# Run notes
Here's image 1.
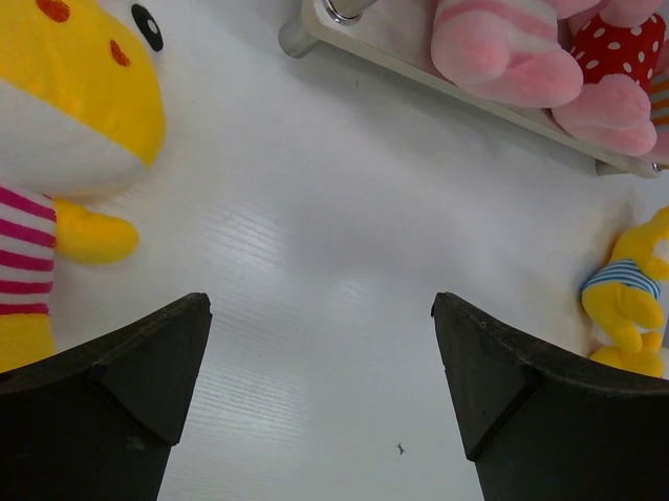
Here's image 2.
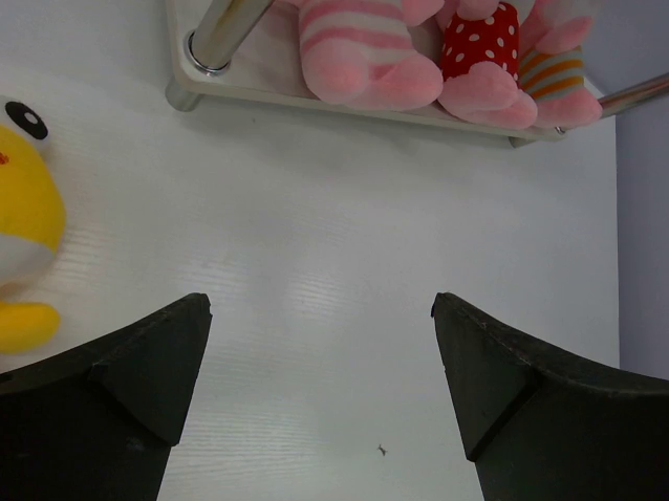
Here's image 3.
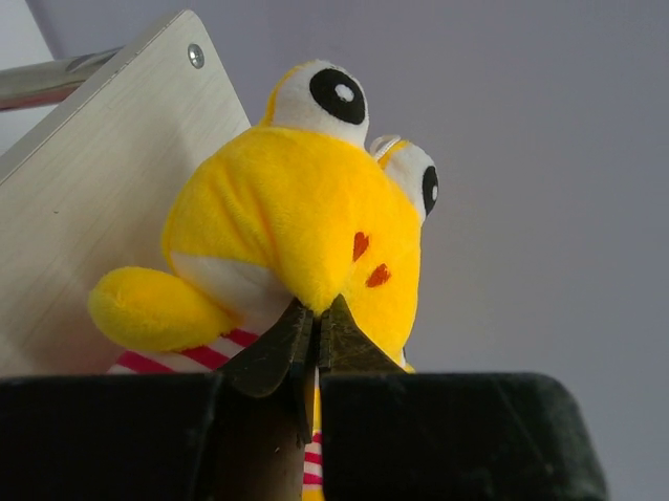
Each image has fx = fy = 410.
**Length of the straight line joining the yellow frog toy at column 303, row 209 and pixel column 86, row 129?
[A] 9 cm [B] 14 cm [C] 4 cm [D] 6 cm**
A

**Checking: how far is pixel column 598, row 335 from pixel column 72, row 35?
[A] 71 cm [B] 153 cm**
A

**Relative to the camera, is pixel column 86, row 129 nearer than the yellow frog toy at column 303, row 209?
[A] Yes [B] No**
B

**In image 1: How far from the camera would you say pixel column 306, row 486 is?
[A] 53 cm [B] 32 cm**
B

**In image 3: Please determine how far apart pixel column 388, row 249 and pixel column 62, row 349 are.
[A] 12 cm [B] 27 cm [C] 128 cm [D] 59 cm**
A

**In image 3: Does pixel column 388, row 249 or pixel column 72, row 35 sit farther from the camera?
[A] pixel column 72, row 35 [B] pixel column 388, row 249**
A

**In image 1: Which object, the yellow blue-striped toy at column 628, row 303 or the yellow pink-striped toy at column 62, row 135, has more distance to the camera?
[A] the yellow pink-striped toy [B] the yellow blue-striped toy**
B

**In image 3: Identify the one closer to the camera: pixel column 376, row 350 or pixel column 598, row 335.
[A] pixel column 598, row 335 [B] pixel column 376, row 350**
B

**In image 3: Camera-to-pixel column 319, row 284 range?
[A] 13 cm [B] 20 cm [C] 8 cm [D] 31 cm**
A

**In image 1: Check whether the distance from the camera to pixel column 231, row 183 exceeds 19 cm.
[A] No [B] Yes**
B

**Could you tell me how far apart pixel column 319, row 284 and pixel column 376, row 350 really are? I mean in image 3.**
4 cm

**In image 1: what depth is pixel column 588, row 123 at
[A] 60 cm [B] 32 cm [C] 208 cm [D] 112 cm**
B

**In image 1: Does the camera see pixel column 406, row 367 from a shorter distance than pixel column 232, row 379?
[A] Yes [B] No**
B

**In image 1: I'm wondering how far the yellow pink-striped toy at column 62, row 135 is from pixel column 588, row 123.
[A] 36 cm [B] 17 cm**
A

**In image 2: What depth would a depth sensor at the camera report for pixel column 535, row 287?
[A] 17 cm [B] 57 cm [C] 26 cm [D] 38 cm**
B

